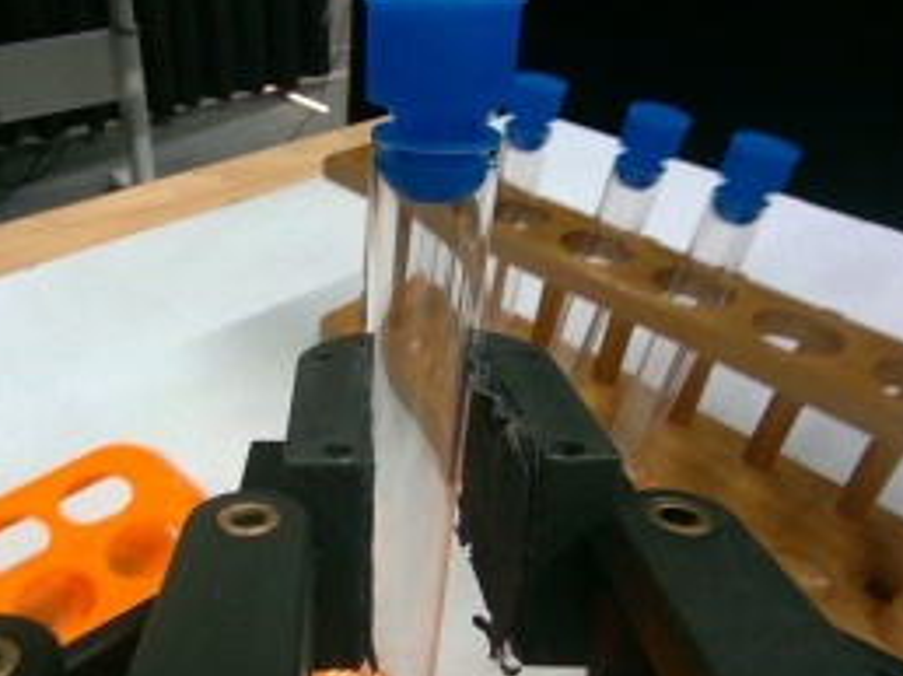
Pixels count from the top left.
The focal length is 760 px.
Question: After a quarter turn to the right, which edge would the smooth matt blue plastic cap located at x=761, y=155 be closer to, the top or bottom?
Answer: bottom

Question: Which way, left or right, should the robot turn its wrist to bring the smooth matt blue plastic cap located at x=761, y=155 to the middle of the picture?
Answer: right

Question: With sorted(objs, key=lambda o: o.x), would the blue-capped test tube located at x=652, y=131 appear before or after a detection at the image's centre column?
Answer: after

